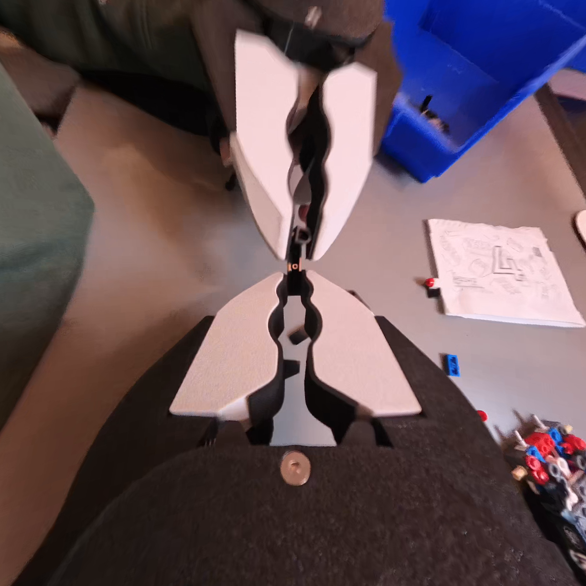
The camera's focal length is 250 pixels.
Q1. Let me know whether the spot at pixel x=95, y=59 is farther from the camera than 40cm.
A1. no

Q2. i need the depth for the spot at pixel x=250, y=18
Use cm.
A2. 10.5

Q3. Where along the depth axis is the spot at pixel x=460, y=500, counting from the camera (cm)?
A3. 4.5

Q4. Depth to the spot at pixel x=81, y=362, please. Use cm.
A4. 15.5

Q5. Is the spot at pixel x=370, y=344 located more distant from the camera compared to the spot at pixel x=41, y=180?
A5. no

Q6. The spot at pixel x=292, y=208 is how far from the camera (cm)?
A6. 11.0

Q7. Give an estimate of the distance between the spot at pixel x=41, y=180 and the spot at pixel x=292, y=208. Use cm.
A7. 15.6

